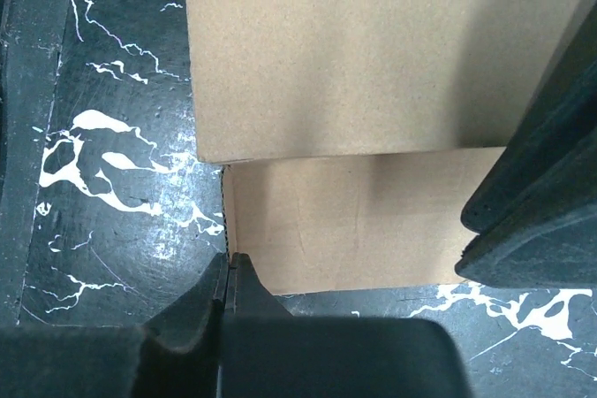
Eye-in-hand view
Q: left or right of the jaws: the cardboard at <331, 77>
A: right
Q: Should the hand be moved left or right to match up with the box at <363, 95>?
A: right
